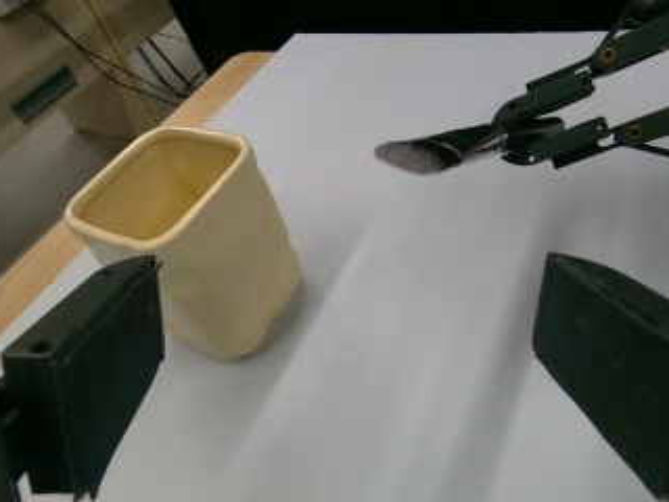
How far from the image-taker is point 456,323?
259mm

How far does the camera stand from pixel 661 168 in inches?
11.77

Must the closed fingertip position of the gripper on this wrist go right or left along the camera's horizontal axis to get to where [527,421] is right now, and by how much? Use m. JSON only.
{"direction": "right", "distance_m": 0.089}

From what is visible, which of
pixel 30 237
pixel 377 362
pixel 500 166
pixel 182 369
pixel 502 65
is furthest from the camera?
pixel 30 237

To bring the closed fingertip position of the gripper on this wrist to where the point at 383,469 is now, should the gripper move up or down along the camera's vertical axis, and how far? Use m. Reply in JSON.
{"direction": "down", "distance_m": 0.096}

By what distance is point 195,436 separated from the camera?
0.805 ft

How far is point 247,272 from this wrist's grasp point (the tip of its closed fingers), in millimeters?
130

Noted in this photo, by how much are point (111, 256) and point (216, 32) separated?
111.4cm

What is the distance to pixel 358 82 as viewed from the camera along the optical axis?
0.446 meters

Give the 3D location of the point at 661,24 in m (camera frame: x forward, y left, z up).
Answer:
(0.172, -0.117, 0.082)

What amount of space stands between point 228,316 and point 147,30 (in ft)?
4.989

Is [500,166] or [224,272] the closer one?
[224,272]

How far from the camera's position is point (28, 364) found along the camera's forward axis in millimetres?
58

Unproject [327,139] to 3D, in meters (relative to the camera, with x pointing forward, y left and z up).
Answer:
(0.398, 0.007, 0.098)

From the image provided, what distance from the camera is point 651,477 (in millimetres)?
72

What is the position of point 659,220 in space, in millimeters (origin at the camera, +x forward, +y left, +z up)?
(275, -187, 17)

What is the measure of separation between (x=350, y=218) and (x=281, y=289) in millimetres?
87

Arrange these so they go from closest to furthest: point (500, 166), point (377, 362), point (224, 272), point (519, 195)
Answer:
point (224, 272)
point (377, 362)
point (519, 195)
point (500, 166)

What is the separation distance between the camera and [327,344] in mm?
266

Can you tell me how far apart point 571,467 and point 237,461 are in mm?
157

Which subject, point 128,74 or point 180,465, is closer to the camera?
point 180,465

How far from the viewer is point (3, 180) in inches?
67.18

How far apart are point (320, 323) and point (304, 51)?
36.2cm

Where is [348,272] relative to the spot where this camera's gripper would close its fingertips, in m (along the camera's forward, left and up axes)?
(0.184, -0.007, -0.007)

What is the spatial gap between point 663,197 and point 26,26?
1.441 meters

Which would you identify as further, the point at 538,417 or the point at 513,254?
the point at 513,254

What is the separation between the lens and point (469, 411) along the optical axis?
22.6 centimetres
